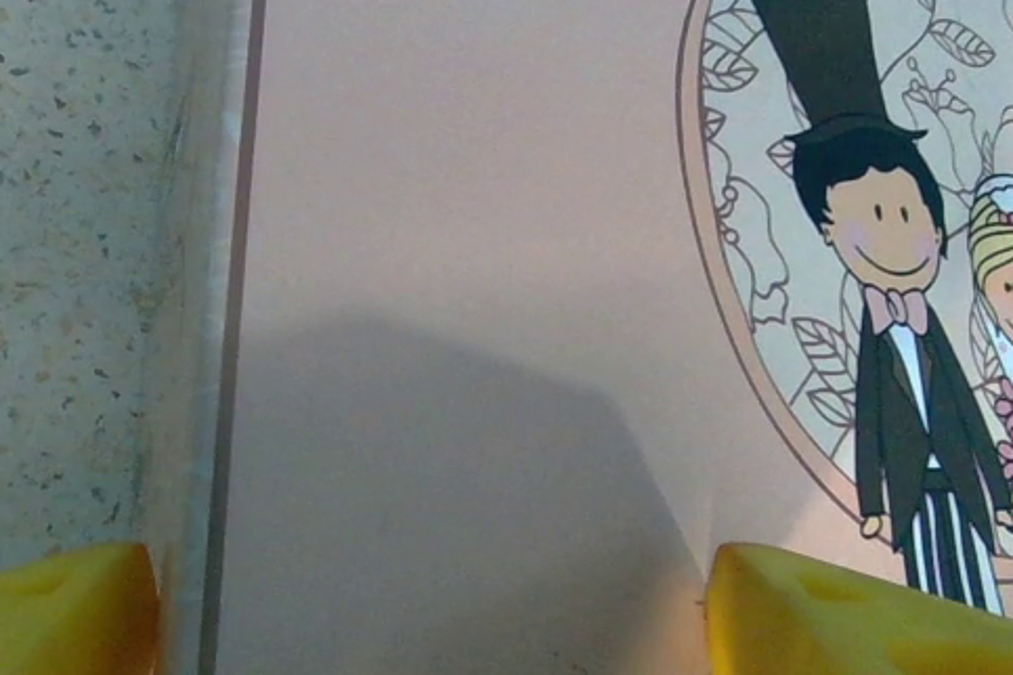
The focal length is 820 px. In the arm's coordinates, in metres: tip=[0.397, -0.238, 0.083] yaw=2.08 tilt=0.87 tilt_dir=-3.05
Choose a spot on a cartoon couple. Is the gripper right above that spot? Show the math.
Cartoon couple: at (940, 357)
Spot straight below the gripper: (426, 592)
Offset right in the picture ~ 0.079 m
Offset up in the picture ~ 0.033 m
Picture right, in the arm's axes = (cos(yaw), sin(yaw)) = (cos(2.08), sin(2.08)) = (-0.487, 0.873)
Picture up, in the arm's axes = (-sin(yaw), cos(yaw)) = (-0.873, -0.487)
Move = offset right * picture right + offset up * picture up = 0.079 * (-0.487, 0.873) + 0.033 * (-0.873, -0.487) = (-0.067, 0.053) m
Target = tip + move = (0.397, -0.238) + (-0.067, 0.053) = (0.330, -0.185) m
Distance to move = sqrt((-0.067)**2 + 0.053**2) = 0.085 m
Lined up (within 0.02 m)? 0.085 >= 0.02, so no
